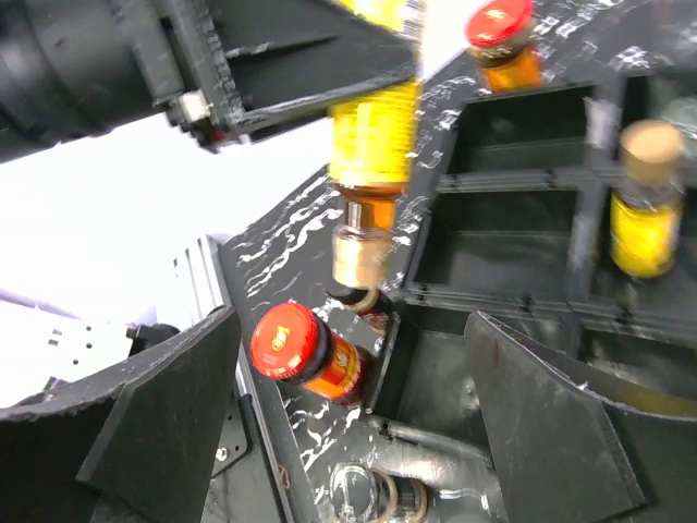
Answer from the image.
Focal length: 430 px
Operator: Estimate the straight-line distance from the gripper tips to the yellow-labelled sauce bottle at pixel (647, 198). Report lengths in centimetres.
Robot: 24.4
Operator: How far do I need to slide sideways to line up with the red-lidded amber jar at pixel (499, 29)? Report lengths in centimetres. Positive means right.
Robot: 14.6
Operator: Going 30 cm along the direction the fingers point: short of the black divided tray at pixel (512, 245) still? Yes or no?
Robot: no
